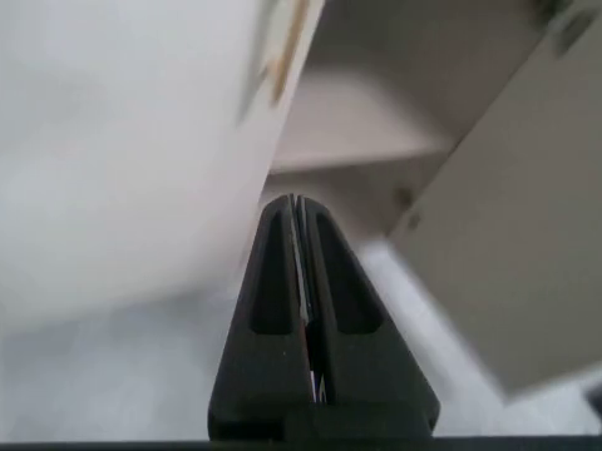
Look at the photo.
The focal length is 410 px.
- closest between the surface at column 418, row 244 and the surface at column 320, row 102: the surface at column 320, row 102
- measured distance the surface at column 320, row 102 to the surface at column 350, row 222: 32 cm
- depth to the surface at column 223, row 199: 57 cm
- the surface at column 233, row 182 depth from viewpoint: 54 cm
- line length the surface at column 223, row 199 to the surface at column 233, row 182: 4 cm
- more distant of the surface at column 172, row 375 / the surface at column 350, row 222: the surface at column 350, row 222
